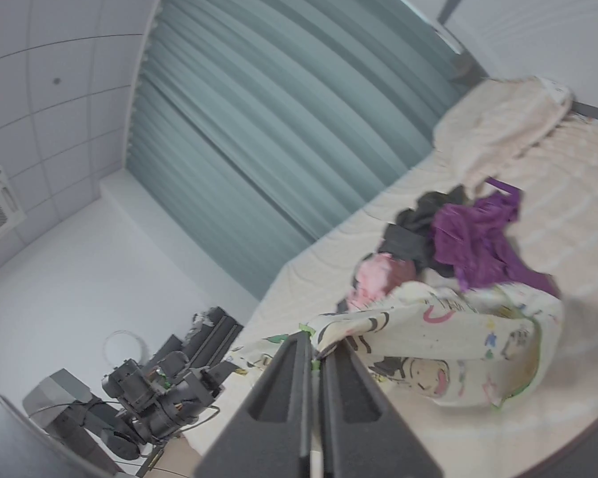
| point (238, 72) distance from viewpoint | 144.2 cm. |
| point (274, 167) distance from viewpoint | 182.2 cm. |
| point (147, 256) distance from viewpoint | 291.9 cm. |
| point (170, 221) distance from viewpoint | 297.4 cm. |
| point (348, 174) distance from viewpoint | 159.4 cm. |
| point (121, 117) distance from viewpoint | 212.3 cm. |
